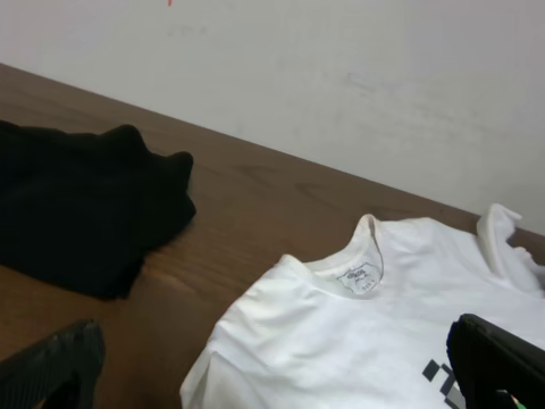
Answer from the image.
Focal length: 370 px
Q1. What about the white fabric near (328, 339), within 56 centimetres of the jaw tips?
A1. Yes

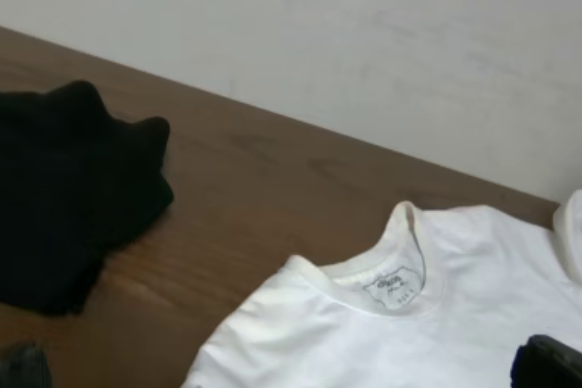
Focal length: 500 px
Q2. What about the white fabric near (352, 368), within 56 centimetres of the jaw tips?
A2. Yes

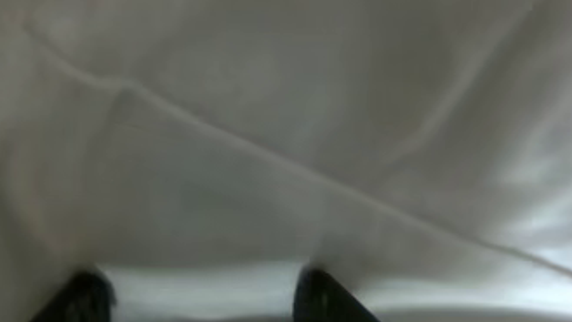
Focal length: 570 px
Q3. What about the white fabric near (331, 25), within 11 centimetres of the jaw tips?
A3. Yes

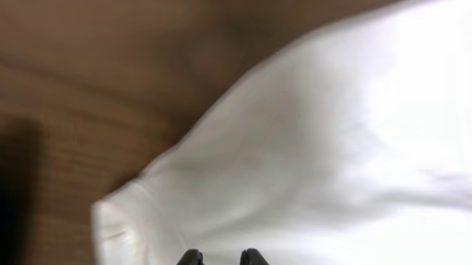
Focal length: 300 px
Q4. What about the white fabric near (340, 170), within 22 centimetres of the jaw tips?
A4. Yes

